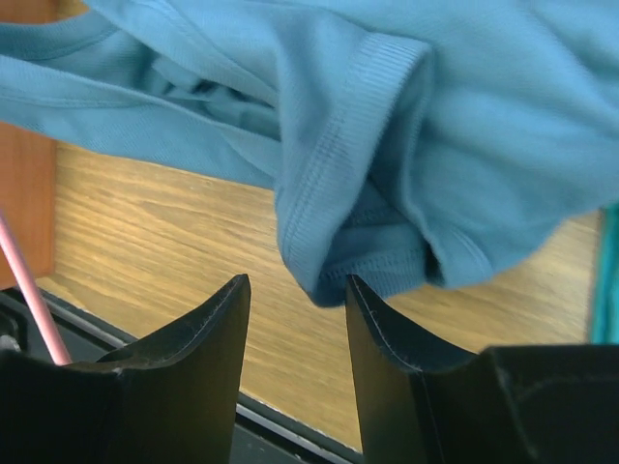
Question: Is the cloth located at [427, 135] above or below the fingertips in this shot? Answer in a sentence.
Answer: The cloth located at [427, 135] appears above the fingertips in the shot.

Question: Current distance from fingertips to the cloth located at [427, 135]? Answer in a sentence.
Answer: Distance is 7.6 cm.

